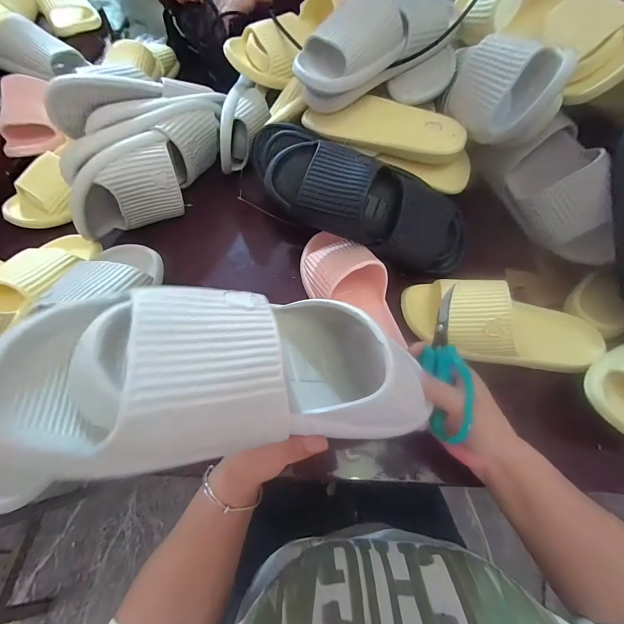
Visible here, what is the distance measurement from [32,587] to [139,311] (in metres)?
1.219

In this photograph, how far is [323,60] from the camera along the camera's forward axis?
1.359 ft

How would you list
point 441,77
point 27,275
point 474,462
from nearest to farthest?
1. point 474,462
2. point 27,275
3. point 441,77

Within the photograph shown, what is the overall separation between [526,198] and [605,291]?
0.168 meters

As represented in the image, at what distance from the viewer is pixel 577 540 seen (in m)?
0.253

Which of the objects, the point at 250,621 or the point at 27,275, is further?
the point at 27,275

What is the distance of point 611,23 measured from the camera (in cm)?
36.0

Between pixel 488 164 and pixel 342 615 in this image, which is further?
pixel 488 164

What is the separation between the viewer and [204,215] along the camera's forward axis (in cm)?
54.8

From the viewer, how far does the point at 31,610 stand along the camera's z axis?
29.91 inches

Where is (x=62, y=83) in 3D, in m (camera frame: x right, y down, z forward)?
(-0.316, -0.289, 0.356)

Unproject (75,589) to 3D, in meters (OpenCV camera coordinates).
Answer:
(-0.672, 0.783, 0.808)

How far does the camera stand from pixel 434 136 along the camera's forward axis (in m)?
0.433

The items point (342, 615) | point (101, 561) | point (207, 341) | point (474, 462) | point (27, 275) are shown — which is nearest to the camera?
point (207, 341)

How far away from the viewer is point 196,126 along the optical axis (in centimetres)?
45.0

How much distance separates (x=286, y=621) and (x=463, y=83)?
2.047 ft

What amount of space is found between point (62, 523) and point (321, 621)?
3.519ft

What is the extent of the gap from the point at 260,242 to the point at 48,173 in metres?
0.353

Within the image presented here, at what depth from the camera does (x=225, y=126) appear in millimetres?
436

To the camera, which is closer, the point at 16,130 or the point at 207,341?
the point at 207,341

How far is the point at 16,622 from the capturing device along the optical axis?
2.472 ft

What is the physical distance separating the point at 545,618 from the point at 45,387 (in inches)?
13.79

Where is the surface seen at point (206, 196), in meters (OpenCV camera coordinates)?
(-0.199, -0.216, 0.534)
